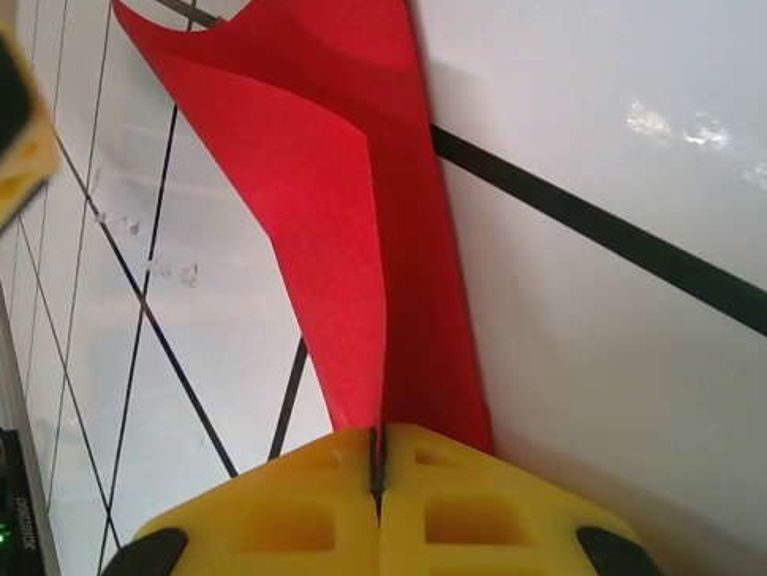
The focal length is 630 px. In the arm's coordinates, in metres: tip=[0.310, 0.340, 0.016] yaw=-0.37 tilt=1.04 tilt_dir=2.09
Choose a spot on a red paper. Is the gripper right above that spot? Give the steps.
Red paper: at (337, 162)
Spot straight below the gripper: (432, 451)
Gap right in the image ≈ -0.016 m
Gap up in the image ≈ 0.049 m
Image right, in the arm's axes = (cos(yaw), sin(yaw)) = (cos(-0.37), sin(-0.37)) = (0.932, -0.362)
Image up, in the arm's axes = (-sin(yaw), cos(yaw)) = (0.362, 0.932)
Move = gap right × image right + gap up × image up = -0.016 × (0.932, -0.362) + 0.049 × (0.362, 0.932) = (0.003, 0.051) m
Goal = tip + move = (0.310, 0.340) + (0.003, 0.051) = (0.313, 0.391) m
Distance to move = √(0.003² + 0.051²) = 0.051 m
Lined up (within 0.02 m)? 0.051 ≥ 0.02, so no
